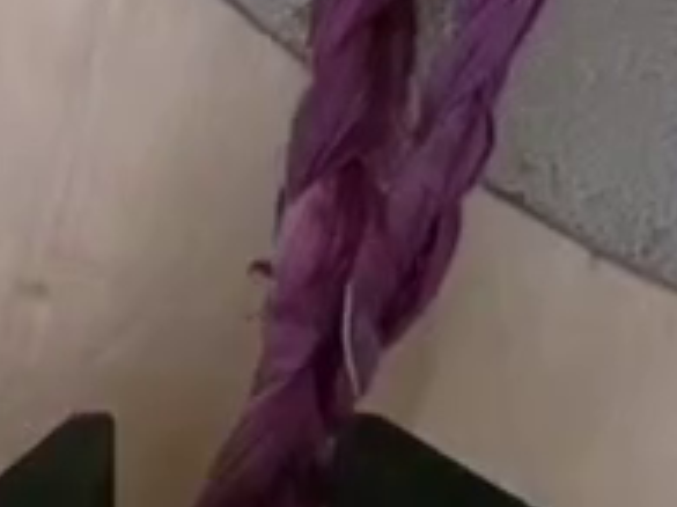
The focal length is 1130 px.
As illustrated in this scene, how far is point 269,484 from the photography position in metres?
0.12

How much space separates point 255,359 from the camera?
140mm

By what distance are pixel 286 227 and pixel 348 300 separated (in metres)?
0.01

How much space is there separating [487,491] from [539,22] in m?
0.07

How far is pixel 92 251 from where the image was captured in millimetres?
137

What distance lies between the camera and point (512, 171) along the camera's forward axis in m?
0.14

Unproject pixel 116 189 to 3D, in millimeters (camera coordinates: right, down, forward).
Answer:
(-28, -8, 138)

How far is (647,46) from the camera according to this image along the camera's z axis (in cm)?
14.6

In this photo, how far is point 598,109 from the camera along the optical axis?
0.15 m

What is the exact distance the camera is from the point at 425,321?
143 millimetres

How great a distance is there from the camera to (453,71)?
12.8cm

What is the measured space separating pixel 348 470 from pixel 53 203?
60 mm

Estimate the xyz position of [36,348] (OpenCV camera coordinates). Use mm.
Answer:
(-38, 12, 136)

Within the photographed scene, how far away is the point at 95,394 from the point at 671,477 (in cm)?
7.2

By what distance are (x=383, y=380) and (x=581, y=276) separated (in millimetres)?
27

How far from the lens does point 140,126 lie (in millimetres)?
138

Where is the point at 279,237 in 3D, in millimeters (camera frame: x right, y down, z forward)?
(-7, -2, 127)
